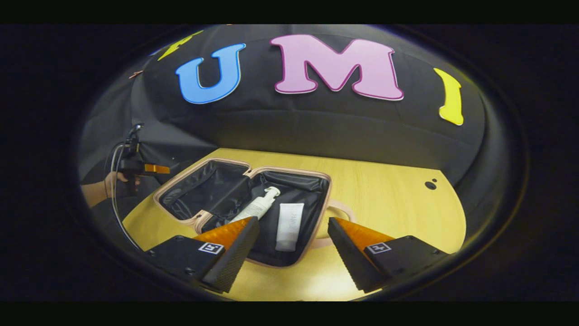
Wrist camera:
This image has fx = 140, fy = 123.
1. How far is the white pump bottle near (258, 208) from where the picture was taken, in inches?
11.9 in.
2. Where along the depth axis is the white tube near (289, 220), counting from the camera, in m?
0.281 m.
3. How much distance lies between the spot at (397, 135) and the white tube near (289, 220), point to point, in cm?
44.7 cm.
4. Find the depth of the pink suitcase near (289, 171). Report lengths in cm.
37.7 cm.
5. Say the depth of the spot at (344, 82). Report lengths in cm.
25.3 cm.
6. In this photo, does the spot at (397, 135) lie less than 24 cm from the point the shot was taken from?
No.
